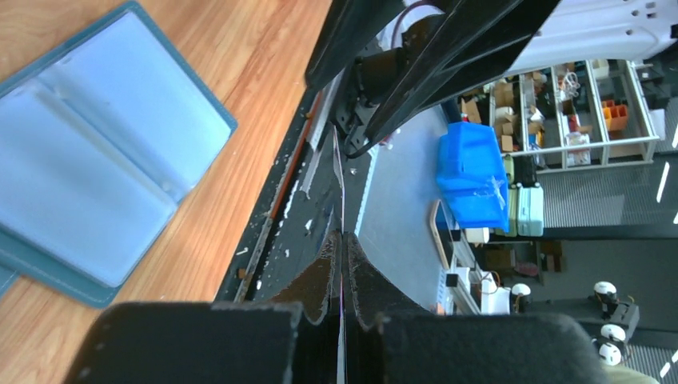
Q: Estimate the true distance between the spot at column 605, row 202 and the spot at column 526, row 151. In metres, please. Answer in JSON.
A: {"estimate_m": 1.063}
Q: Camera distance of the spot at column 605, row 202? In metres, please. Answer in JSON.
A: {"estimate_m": 3.992}
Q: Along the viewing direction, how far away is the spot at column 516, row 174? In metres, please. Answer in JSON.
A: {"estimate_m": 4.242}
